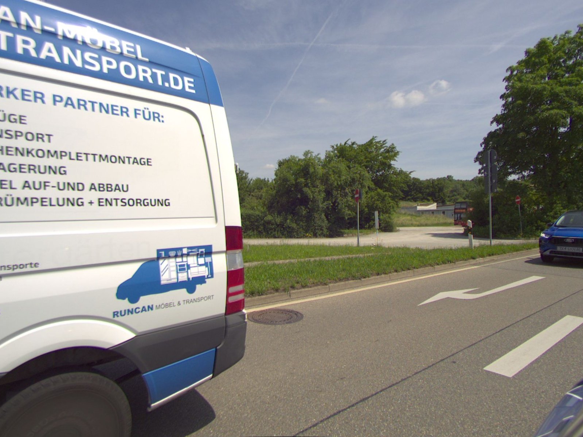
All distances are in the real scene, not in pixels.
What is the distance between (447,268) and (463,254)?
161 centimetres

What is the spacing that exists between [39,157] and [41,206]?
24 cm

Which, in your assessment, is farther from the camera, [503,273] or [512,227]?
[512,227]

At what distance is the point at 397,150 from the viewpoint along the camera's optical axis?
38.1 metres

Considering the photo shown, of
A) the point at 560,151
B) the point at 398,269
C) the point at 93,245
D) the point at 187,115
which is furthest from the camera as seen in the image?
the point at 560,151

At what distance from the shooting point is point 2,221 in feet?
5.48

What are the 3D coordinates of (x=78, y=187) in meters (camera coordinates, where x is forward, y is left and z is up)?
(1.90, 1.13, 0.16)

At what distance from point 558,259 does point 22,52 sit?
14.3 metres

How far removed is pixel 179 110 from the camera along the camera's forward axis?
2.34 metres

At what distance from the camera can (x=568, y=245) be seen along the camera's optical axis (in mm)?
10707

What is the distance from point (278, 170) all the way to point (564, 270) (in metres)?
19.5

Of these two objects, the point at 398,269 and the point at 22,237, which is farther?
the point at 398,269

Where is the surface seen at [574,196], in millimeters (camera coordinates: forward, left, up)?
(25535, -19756, 1476)

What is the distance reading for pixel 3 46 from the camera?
175 centimetres

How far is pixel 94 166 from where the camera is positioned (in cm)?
194

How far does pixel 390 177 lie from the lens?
3821 centimetres

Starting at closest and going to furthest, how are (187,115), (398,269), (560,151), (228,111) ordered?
1. (187,115)
2. (228,111)
3. (398,269)
4. (560,151)

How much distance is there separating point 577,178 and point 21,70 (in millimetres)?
31717

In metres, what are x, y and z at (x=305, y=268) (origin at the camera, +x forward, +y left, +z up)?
(7.91, -0.31, -1.06)

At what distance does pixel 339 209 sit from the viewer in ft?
82.0

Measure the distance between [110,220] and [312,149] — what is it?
25.6m

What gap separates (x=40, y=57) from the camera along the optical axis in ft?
6.04
